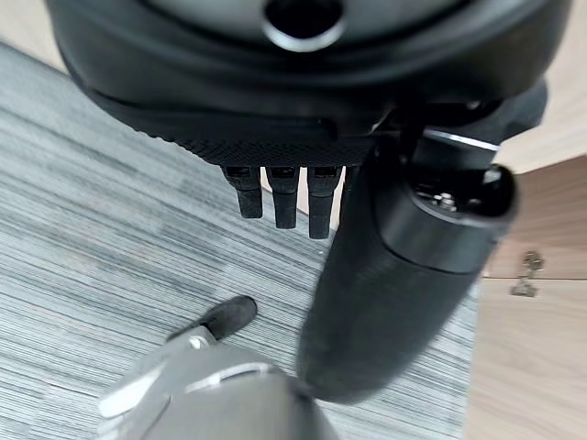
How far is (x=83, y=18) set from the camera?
40mm

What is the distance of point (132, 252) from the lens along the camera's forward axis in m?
0.497

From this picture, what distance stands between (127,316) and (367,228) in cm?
55.8

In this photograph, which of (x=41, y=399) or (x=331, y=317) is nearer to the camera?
(x=331, y=317)

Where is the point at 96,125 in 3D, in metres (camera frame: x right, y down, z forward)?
(-0.375, -0.190, 0.496)

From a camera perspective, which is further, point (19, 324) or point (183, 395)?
point (19, 324)

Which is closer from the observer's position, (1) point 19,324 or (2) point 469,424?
(1) point 19,324

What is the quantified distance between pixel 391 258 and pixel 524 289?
63.8 cm

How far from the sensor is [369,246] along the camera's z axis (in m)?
0.064

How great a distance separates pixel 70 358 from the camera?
1.512ft

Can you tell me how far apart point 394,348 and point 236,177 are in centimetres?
9.0

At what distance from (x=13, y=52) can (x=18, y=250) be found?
0.345 m

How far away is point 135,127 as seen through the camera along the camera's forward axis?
0.064 m

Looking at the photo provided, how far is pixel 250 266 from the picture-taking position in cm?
55.6

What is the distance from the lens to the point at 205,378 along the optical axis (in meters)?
0.176

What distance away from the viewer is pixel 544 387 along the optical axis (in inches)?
18.83

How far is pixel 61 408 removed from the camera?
452 mm

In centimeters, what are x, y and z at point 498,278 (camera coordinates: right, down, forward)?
(41.5, 10.2, 60.3)

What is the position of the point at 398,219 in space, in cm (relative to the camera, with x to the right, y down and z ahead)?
(1.9, -0.2, 5.7)

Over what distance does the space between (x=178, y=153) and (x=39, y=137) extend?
0.220m

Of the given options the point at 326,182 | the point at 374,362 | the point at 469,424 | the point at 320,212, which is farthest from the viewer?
the point at 469,424

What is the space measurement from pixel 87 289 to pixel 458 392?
0.807 m

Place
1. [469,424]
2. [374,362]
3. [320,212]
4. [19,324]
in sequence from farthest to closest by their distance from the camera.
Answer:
[469,424] > [19,324] > [320,212] > [374,362]
